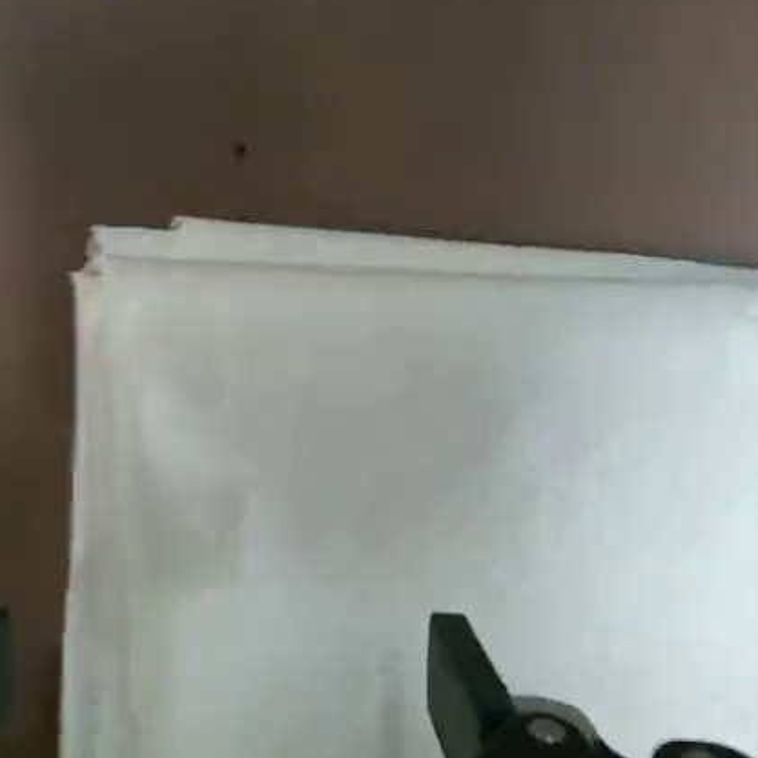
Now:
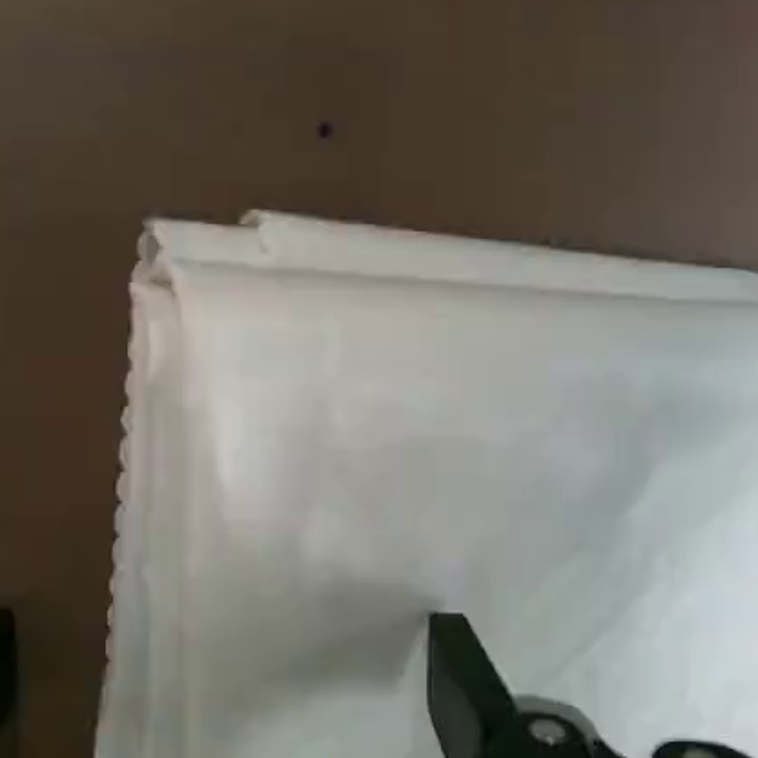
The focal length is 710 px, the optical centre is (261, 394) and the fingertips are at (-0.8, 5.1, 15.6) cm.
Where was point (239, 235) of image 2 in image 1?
[163, 235]
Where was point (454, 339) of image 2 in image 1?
[348, 317]
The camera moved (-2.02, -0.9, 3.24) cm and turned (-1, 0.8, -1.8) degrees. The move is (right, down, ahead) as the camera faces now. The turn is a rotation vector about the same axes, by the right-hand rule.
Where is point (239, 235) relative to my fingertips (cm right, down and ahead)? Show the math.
Match in image 1: (163, 235)
Lens distortion: small
With the camera's turn undone = (163, 235) rotated by (1, -0.8, 1.8) degrees = (158, 218)
Shift in x = 158 − 239 = -81 px
Pixels from centre = 158 − 261 = -103 px
Depth = (focal length × move right − pixels from centre × move ahead) ÷ shift = (710 × (-2.02) − (-103) × 3.24) ÷ (-81) = (-1434.2 − (-333.72)) ÷ (-81) = -1100.48 ÷ (-81) = 13.6 cm
Right of the camera = (x − centre x) × depth ÷ focal length = (239 − 261) × 13.6 ÷ 710 = -0.4 cm
Down from the camera = (y − centre y) × depth ÷ focal length = (235 − 394) × 13.6 ÷ 710 = -3.0 cm
From the fingertips = (right, down, depth) − fingertips = (-0.4, -3.0, 13.6) − (-0.8, 5.1, 15.6) = (0.4, -8.1, -2.0) cm
If I closed now, would that point be between the fingertips? no
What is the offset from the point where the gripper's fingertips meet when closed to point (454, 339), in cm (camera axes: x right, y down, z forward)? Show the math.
Match in image 1: (348, 317)
Lens distortion: small
With the camera's turn undone = (348, 317) rotated by (1, -0.8, 1.8) degrees = (341, 307)
Shift in x = 341 − 454 = -113 px
Pixels from centre = 341 − 261 = 80 px
Depth = (focal length × move right − pixels from centre × move ahead) ÷ shift = (710 × (-2.02) − 80 × 3.24) ÷ (-113) = (-1434.2 − 259.2) ÷ (-113) = -1693.4 ÷ (-113) = 15.0 cm
Right of the camera = (x − centre x) × depth ÷ focal length = (454 − 261) × 15.0 ÷ 710 = 4.1 cm
Down from the camera = (y − centre y) × depth ÷ focal length = (339 − 394) × 15.0 ÷ 710 = -1.2 cm
From the fingertips = (right, down, depth) − fingertips = (4.1, -1.2, 15.0) − (-0.8, 5.1, 15.6) = (4.9, -6.3, -0.6) cm
If I closed now, would that point be between the fingertips? no
